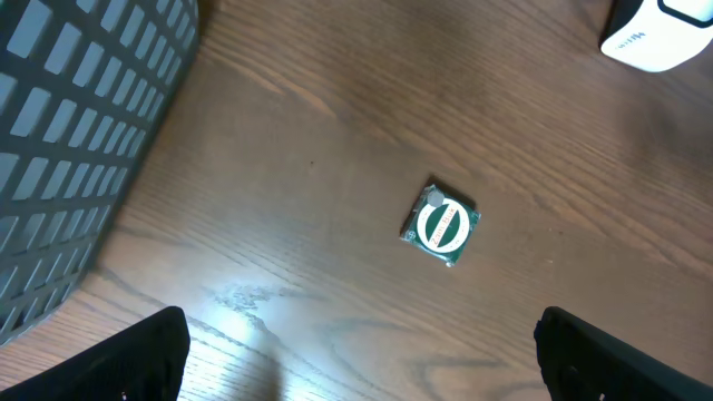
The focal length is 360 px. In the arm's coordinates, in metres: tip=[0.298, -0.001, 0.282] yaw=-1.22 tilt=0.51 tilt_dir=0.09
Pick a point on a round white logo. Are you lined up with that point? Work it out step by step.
Round white logo: at (431, 241)
Going straight down, the gripper lands at: (319, 242)
Error right in the image ≈ 0.114 m
Error up in the image ≈ 0.004 m
Image right, in the arm's axes = (cos(yaw), sin(yaw)) = (cos(-1.22), sin(-1.22)) = (0.344, -0.939)
Image up, in the arm's axes = (-sin(yaw), cos(yaw)) = (0.939, 0.344)
Move = error right × image right + error up × image up = 0.114 × (0.344, -0.939) + 0.004 × (0.939, 0.344) = (0.043, -0.106) m
New position = tip + move = (0.298, -0.001) + (0.043, -0.106) = (0.341, -0.107) m
Length of the move = √(0.043² + (-0.106)²) = 0.114 m
Lined up (within 0.02 m)? 0.114 ≥ 0.02, so no
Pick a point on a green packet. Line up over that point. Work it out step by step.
Green packet: at (441, 222)
Going straight down, the gripper lands at: (319, 242)
Error right in the image ≈ 0.125 m
Error up in the image ≈ 0.024 m
Image right, in the arm's axes = (cos(yaw), sin(yaw)) = (cos(-1.22), sin(-1.22)) = (0.344, -0.939)
Image up, in the arm's axes = (-sin(yaw), cos(yaw)) = (0.939, 0.344)
Move = error right × image right + error up × image up = 0.125 × (0.344, -0.939) + 0.024 × (0.939, 0.344) = (0.066, -0.109) m
New position = tip + move = (0.298, -0.001) + (0.066, -0.109) = (0.364, -0.110) m
Length of the move = √(0.066² + (-0.109)²) = 0.127 m
Lined up before the move (within 0.02 m)? 0.127 ≥ 0.02, so no
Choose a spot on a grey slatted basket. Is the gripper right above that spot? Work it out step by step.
Grey slatted basket: at (97, 55)
Going straight down, the gripper lands at: (319, 242)
Error right in the image ≈ -0.138 m
Error up in the image ≈ 0.122 m
Image right, in the arm's axes = (cos(yaw), sin(yaw)) = (cos(-1.22), sin(-1.22)) = (0.344, -0.939)
Image up, in the arm's axes = (-sin(yaw), cos(yaw)) = (0.939, 0.344)
Move = error right × image right + error up × image up = -0.138 × (0.344, -0.939) + 0.122 × (0.939, 0.344) = (0.067, 0.172) m
New position = tip + move = (0.298, -0.001) + (0.067, 0.172) = (0.365, 0.171) m
Length of the move = √(0.067² + 0.172²) = 0.185 m
Lined up (within 0.02 m)? 0.185 ≥ 0.02, so no
